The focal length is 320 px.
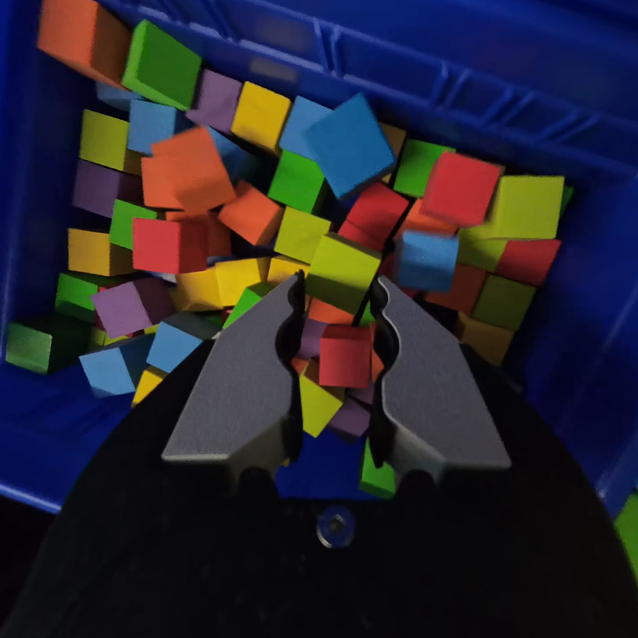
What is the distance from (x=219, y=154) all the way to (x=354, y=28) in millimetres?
91

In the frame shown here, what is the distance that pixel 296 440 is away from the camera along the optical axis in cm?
7.7

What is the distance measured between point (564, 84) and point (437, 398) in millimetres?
106

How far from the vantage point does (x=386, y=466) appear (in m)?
0.17

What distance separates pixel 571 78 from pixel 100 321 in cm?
24.9

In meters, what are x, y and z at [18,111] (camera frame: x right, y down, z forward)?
(-0.141, -0.099, 0.157)

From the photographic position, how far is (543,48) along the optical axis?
0.08 metres

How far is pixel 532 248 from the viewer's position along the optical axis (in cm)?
15.5

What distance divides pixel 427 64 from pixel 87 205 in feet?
0.62

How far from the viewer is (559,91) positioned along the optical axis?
0.312 ft

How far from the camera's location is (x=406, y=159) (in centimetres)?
15.5

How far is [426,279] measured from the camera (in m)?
0.15

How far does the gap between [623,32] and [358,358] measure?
139mm

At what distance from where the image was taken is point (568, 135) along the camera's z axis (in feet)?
0.37

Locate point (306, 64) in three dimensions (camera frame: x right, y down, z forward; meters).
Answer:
(-0.005, -0.108, 0.131)

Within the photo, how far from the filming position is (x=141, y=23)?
14.3cm

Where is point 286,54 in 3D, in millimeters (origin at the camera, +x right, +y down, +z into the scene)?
(-13, -111, 130)

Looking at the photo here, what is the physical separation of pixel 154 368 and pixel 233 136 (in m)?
0.13
